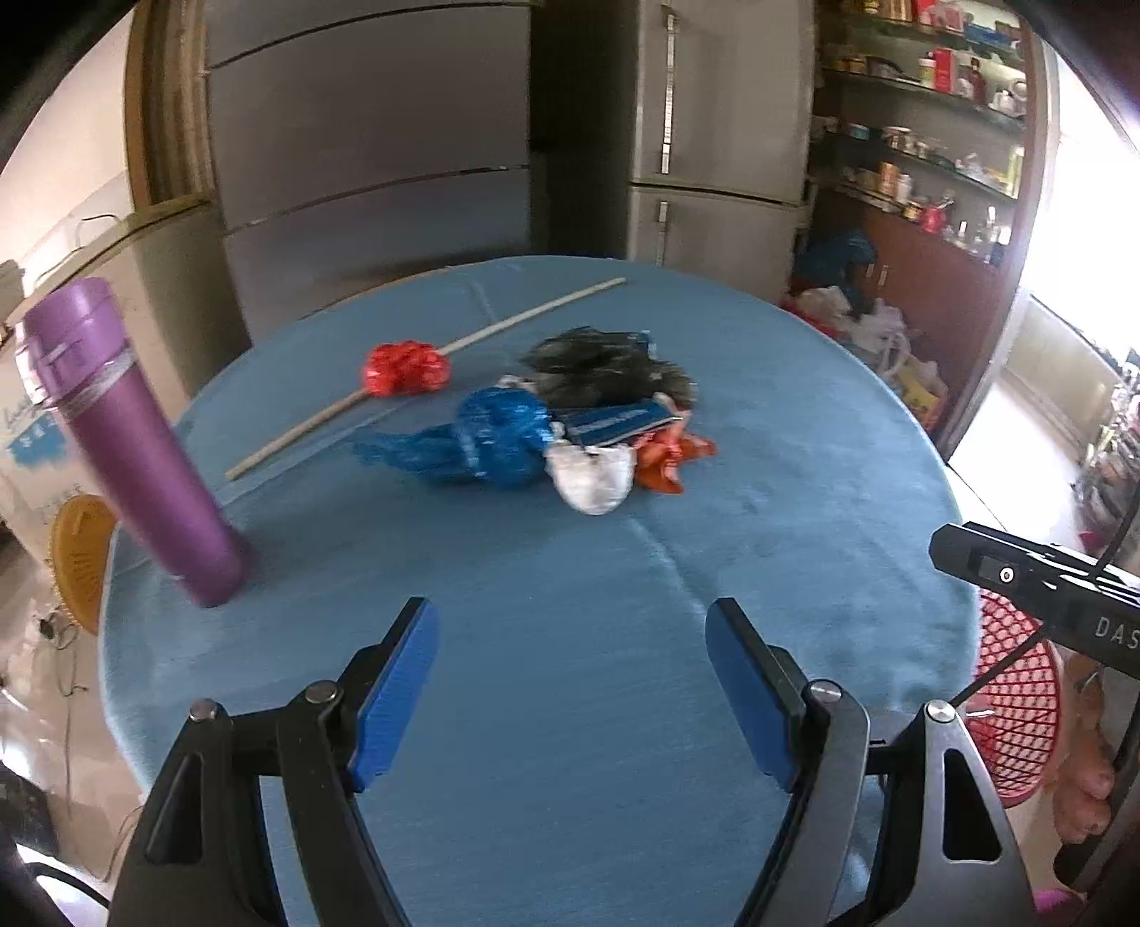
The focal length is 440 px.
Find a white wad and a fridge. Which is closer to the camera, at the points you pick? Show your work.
White wad: at (592, 478), depth ≈ 24.7 cm
Fridge: at (720, 129), depth ≈ 67.1 cm
Comparison: 24.7 < 67.1
Answer: white wad
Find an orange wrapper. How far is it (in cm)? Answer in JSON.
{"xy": [670, 461], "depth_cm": 29.3}
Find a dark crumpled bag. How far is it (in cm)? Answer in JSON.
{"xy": [606, 368], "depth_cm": 30.1}
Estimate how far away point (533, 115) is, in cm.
103.6
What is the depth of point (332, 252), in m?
0.604
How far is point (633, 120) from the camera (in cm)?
65.0
